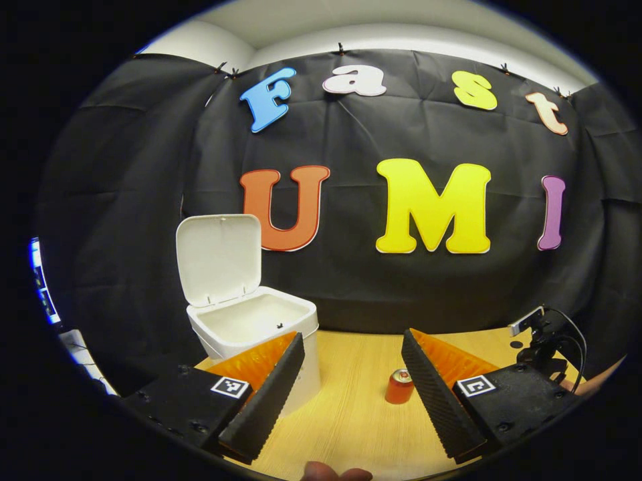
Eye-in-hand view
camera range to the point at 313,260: 63.2 centimetres
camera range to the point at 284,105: 63.7 centimetres
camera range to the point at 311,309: 36.6 centimetres
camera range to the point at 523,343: 37.2 centimetres
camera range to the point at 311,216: 62.8 centimetres
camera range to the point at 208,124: 67.0 centimetres
